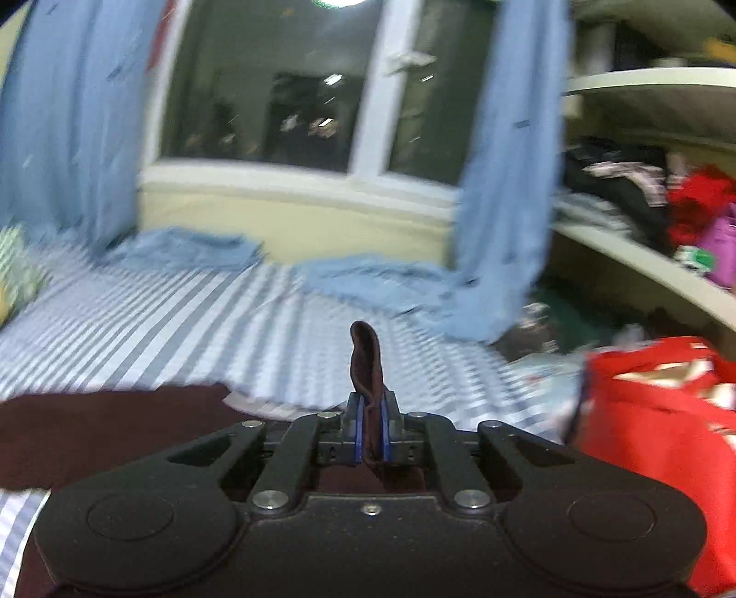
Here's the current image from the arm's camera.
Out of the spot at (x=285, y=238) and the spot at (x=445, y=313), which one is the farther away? the spot at (x=285, y=238)
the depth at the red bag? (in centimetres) roughly 29.3 cm
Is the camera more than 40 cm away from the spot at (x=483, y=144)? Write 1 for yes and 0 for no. 1
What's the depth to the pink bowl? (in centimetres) not in the image
